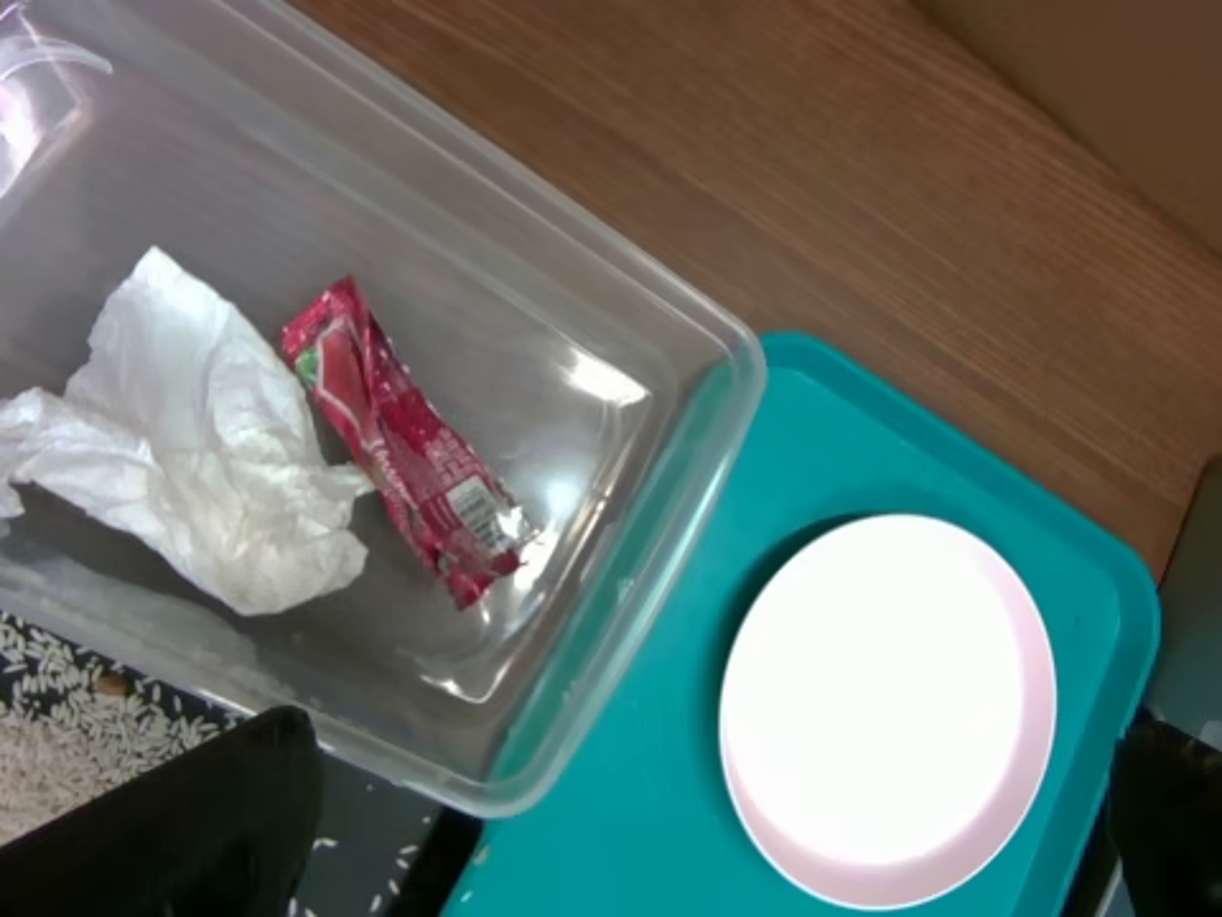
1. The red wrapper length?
12.7 centimetres
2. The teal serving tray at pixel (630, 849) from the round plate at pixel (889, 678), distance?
14.9 centimetres
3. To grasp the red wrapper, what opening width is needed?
3.4 centimetres
